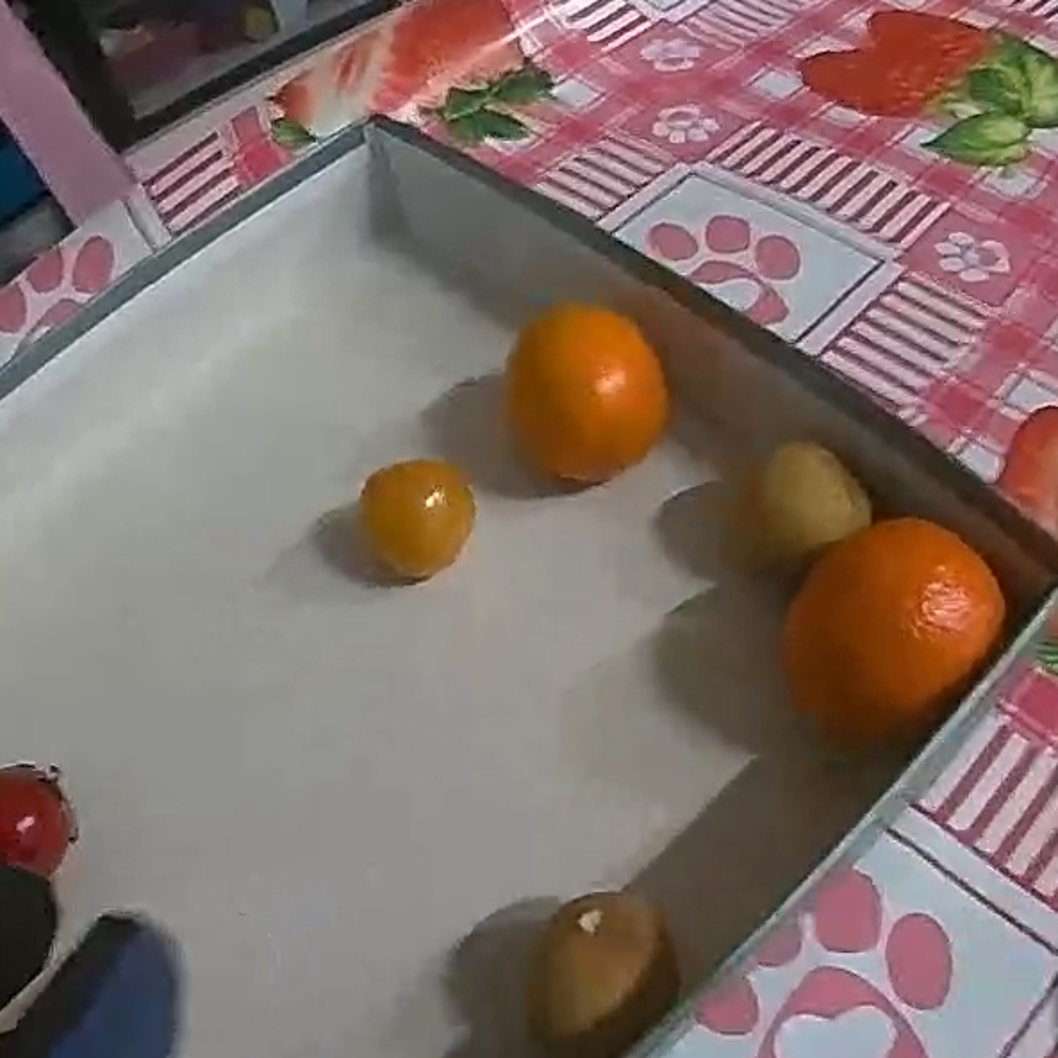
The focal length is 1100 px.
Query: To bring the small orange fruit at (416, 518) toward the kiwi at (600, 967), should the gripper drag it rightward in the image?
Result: Yes.
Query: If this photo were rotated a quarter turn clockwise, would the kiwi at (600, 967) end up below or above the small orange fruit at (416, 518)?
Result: Below.
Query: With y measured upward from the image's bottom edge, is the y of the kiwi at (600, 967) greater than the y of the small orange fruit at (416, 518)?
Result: No.
